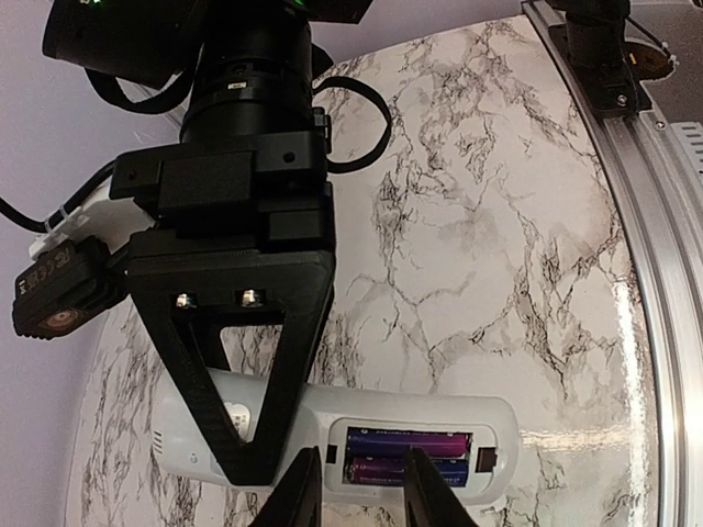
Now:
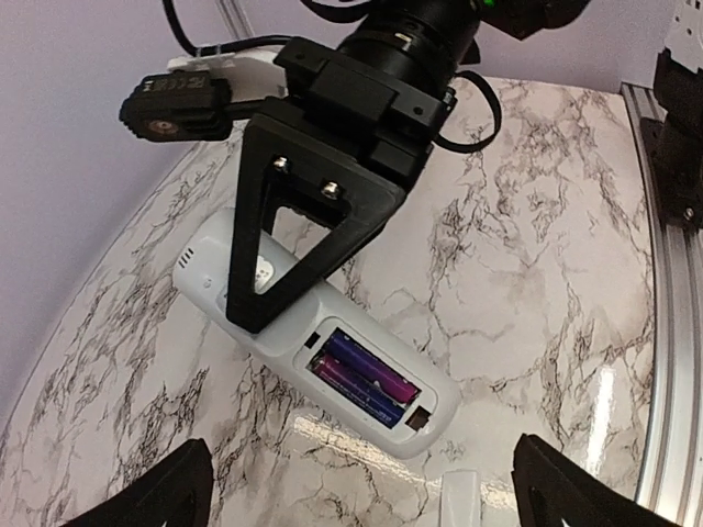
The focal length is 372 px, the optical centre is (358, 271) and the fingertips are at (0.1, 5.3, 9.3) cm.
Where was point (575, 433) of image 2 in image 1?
[570, 357]
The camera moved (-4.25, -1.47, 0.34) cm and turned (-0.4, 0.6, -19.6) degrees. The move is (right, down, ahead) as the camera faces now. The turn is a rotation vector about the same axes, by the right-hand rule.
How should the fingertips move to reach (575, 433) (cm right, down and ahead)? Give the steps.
Same point in image 1: (570, 357)
Lens distortion: too large to triangulate
Estimated depth ≈ 22.2 cm
Right of the camera ≈ 15.9 cm
Down from the camera ≈ 11.8 cm
From the fingertips = (right, down, depth) - fingertips = (15.9, 11.8, 22.2) - (0.1, 5.3, 9.3) = (15.8, 6.5, 12.9) cm
Between the fingers? no
